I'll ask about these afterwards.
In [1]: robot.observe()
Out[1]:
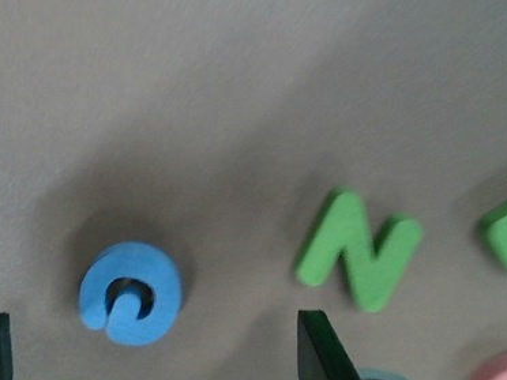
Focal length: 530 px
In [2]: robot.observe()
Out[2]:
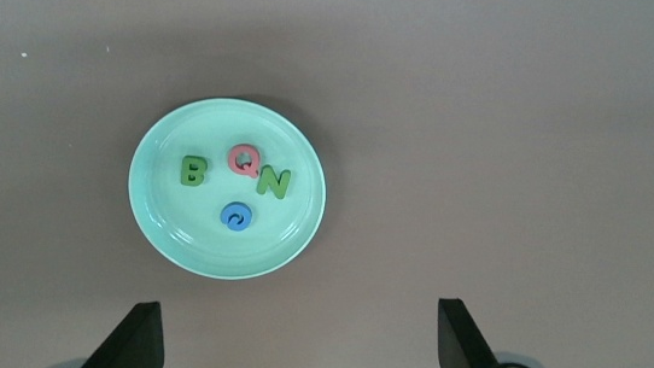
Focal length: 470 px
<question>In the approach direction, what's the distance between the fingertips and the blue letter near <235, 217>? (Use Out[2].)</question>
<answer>Around 0.328 meters.</answer>
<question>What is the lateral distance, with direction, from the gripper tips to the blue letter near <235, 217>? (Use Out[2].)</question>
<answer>Left 0.087 meters.</answer>
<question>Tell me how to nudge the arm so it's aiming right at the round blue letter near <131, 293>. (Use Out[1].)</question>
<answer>Left 0.007 meters, then up 0.008 meters.</answer>
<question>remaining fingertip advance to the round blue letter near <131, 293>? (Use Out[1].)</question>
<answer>Around 0.005 meters.</answer>
